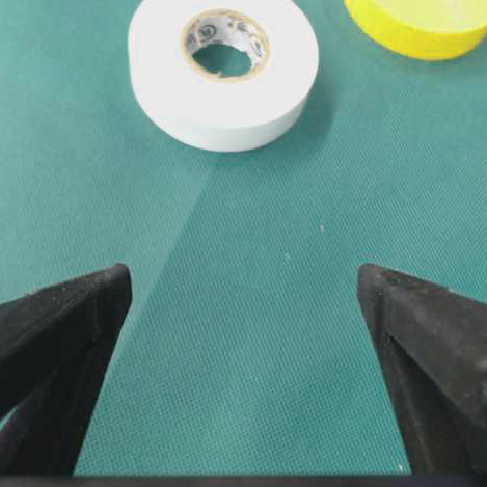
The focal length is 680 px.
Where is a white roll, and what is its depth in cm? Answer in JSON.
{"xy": [209, 111], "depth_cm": 26.1}
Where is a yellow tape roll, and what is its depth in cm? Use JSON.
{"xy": [430, 30], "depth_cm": 29.2}
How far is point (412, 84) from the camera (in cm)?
30.3
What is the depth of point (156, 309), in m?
0.248
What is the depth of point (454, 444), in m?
0.118
